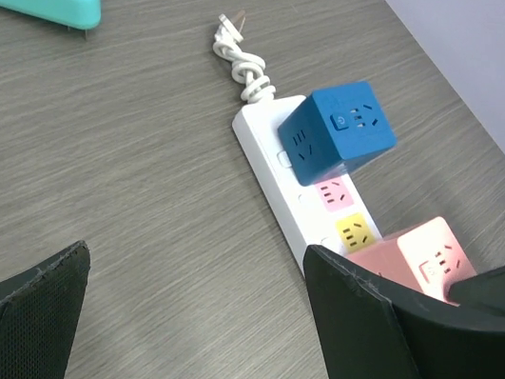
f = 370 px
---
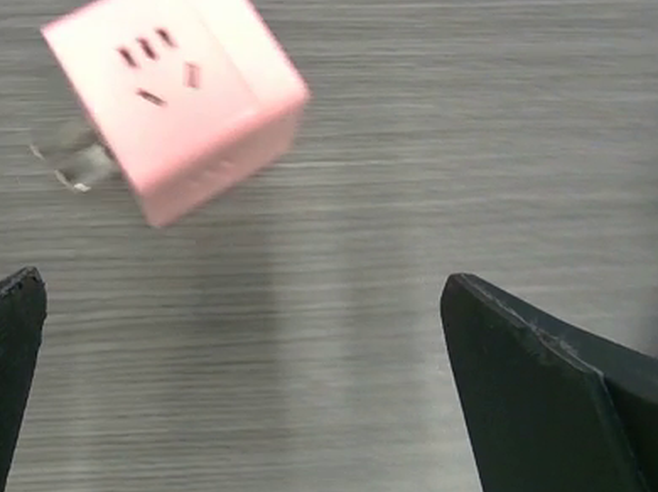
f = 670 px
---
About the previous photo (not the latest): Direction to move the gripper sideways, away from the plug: left.
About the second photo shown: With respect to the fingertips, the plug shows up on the left side of the frame.
